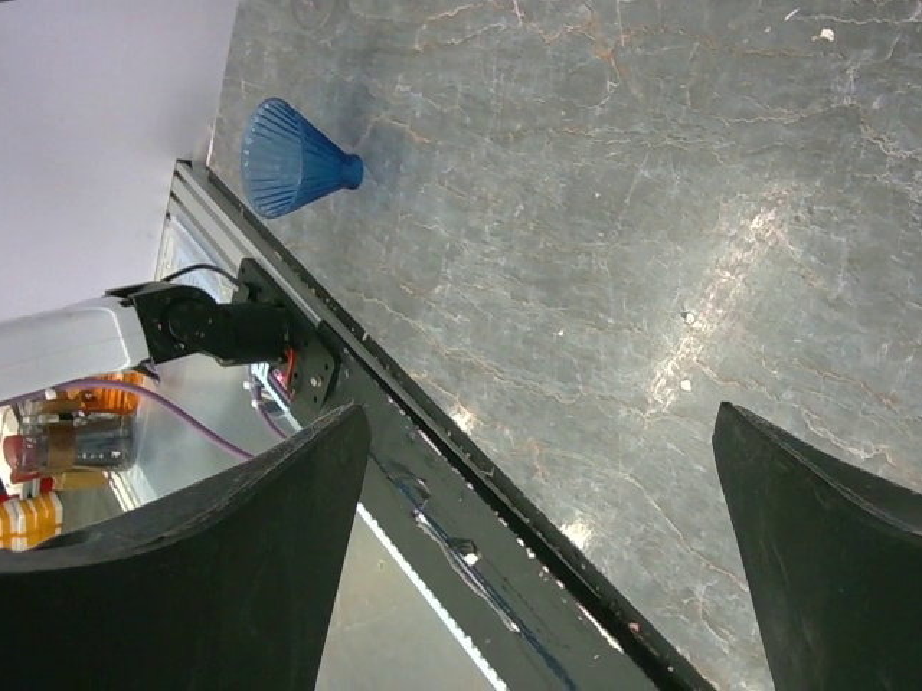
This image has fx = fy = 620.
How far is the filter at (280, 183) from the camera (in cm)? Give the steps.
Real size ≈ 8.6 cm
Edge pixels: (258, 213), (319, 132)
Apparent size = √((319 − 258)² + (213 − 132)²) = 101 px
Depth = focal length × real size / apparent size = 620 × 8.6 / 101 = 52.8 cm
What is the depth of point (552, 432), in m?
0.448
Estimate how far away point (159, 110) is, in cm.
73.6
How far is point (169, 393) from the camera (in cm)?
84.8
